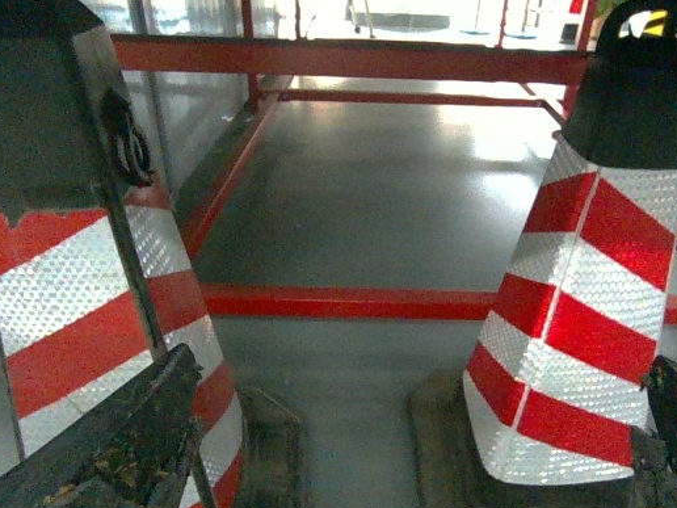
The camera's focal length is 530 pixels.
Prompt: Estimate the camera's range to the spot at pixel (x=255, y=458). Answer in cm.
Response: 74.6

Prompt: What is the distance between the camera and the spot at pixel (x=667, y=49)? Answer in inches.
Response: 18.3

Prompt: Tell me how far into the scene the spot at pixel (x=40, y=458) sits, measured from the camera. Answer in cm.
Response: 8.0

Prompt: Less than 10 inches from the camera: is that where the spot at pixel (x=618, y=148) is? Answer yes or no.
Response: no

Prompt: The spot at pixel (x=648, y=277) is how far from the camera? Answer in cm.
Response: 53.5

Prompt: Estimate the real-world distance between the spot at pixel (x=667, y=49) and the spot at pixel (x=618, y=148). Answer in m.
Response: 0.099

